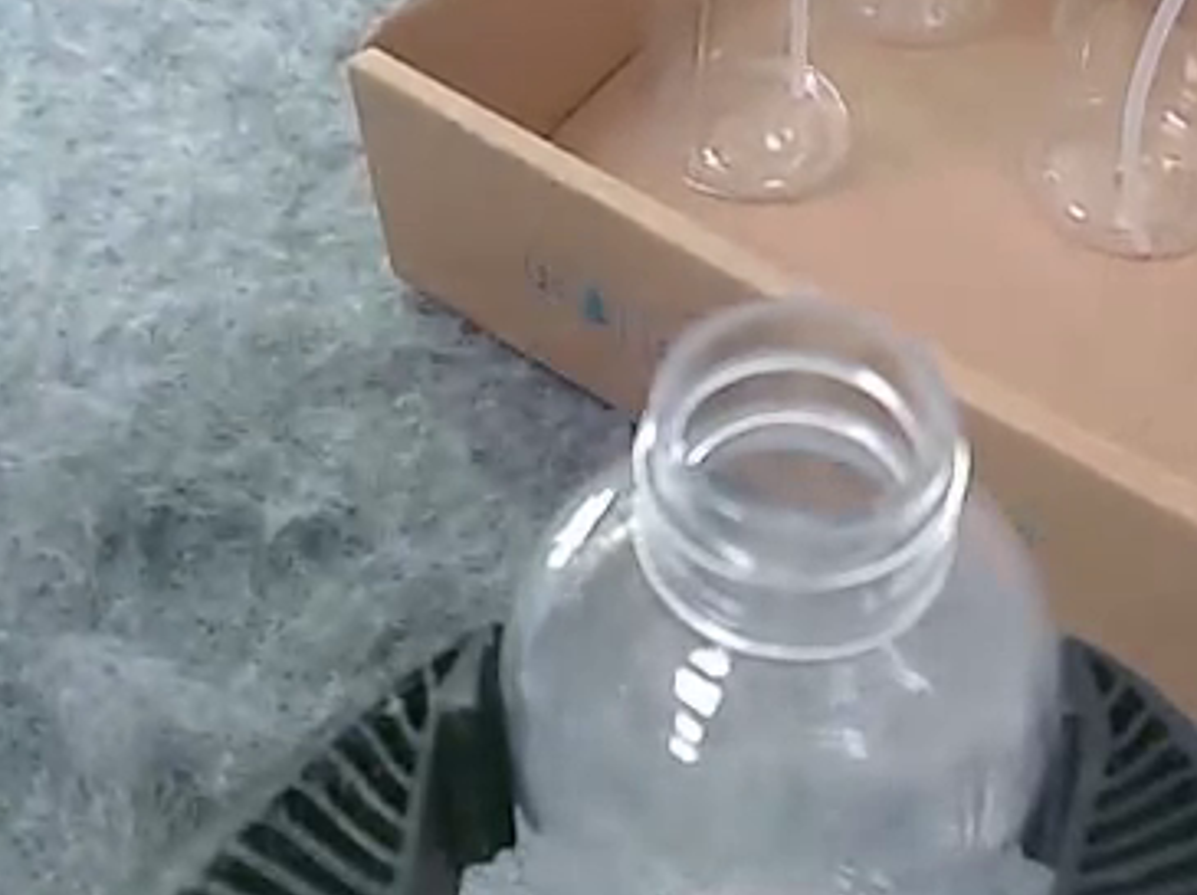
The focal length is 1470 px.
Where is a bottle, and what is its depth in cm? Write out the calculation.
Position in the image: (782, 670)
Endpoints: (509, 734), (1054, 734)
Size in the image = 1054 − 509 = 545 px
True size ≈ 4.2 cm
Distance from the camera = focal length × true size ÷ size in the image = 1470 × 4.2 ÷ 545 = 11.3 cm
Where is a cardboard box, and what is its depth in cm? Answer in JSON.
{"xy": [1195, 424], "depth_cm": 26.2}
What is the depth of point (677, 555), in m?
0.102
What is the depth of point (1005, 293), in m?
0.277
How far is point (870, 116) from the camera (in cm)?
30.2
